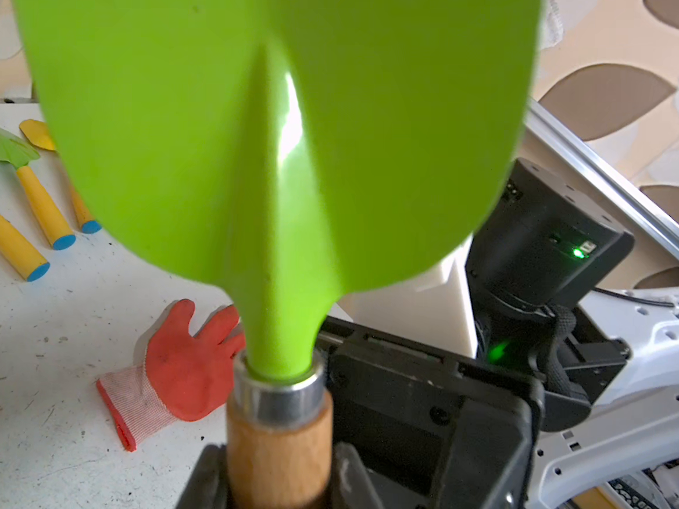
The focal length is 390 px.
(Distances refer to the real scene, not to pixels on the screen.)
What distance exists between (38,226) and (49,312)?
111 millimetres

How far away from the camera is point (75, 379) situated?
1.072 feet

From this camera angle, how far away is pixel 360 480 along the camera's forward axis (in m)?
0.081

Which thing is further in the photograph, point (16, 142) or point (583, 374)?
point (16, 142)

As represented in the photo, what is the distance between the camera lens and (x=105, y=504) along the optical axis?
28.6 cm

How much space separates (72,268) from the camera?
39.0 cm

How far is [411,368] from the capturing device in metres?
0.160

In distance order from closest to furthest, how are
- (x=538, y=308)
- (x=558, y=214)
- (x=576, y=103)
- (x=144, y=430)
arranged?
(x=558, y=214) → (x=538, y=308) → (x=144, y=430) → (x=576, y=103)

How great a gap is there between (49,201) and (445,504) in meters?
0.471

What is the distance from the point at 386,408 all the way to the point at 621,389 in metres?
0.208

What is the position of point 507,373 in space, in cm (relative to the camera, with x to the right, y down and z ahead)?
(6.2, 4.3, 16.2)

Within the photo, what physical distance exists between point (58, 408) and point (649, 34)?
77.9cm

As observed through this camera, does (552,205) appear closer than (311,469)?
No

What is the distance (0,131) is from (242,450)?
0.563m

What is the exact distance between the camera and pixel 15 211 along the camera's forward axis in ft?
1.254

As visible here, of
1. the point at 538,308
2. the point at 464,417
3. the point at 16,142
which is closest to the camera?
the point at 464,417

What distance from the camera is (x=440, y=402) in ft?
0.500

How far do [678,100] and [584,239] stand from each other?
532mm

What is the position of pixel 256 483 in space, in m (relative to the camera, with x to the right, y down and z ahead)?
(-0.016, 0.041, 0.075)

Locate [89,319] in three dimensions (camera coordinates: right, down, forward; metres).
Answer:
(-0.260, 0.063, 0.369)

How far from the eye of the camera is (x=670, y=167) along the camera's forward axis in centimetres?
59.5

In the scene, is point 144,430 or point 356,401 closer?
point 356,401

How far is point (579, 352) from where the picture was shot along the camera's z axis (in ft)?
0.826
